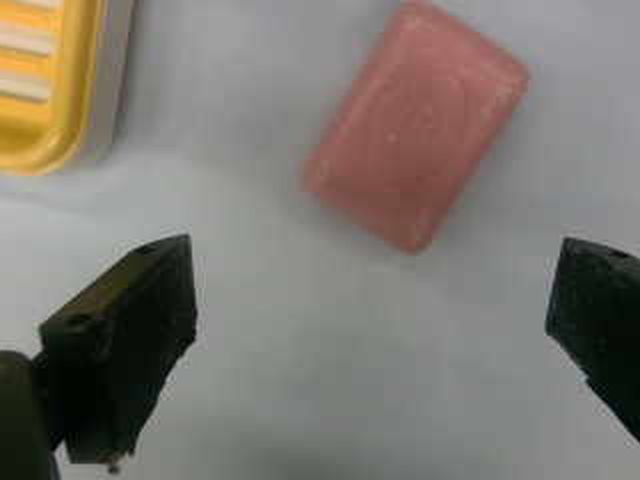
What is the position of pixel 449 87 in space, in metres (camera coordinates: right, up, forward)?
(0.043, 0.051, 0.145)

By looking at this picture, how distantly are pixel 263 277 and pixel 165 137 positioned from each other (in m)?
0.070

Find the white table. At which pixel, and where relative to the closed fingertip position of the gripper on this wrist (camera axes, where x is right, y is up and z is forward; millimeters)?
(305,399), offset (-17, -64, 79)

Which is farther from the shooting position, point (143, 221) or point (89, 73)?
point (143, 221)

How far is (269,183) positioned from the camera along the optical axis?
180 mm

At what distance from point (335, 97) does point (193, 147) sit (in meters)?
0.062

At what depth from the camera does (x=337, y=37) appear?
17.3cm

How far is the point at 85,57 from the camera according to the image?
5.58 inches

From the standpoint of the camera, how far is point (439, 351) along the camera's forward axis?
187mm

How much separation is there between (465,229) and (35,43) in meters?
0.183

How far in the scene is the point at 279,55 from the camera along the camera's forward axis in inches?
6.84

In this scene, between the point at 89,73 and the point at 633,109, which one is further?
the point at 633,109

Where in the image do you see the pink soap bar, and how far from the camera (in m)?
(417, 125), 0.147 m

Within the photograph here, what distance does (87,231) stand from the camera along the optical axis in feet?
0.606

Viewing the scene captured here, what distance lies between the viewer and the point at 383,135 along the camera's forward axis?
0.148 m

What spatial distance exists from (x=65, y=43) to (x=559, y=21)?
7.11 inches

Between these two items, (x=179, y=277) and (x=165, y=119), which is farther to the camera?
(x=165, y=119)

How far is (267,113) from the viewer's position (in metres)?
0.177

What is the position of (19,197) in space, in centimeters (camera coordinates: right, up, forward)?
(-12.6, 1.8, 18.4)

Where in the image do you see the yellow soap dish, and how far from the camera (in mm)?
(5, 81), 166 mm
